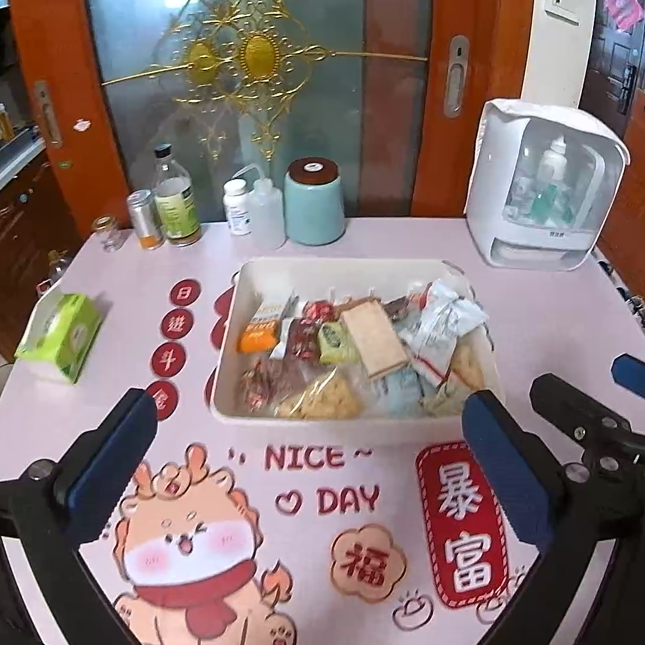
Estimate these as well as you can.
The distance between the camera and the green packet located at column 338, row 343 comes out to 45.1 centimeters.
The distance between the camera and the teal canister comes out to 59.8 centimeters.
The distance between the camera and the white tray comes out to 51.8 centimeters.
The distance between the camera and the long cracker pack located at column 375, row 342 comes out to 45.3 centimeters.
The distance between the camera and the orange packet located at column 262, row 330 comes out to 45.5 centimeters.
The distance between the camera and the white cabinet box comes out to 50.3 centimeters.
